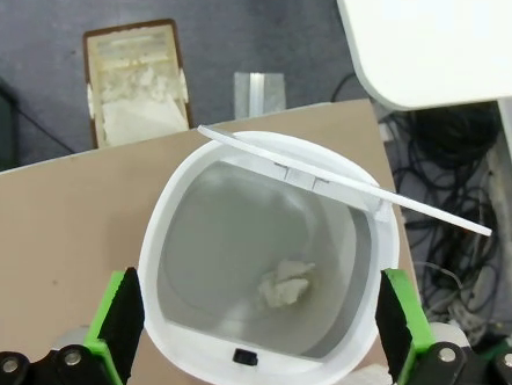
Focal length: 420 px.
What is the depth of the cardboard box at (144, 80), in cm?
108.8
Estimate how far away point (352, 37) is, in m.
0.397
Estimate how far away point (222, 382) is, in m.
0.190
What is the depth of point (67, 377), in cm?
8.0
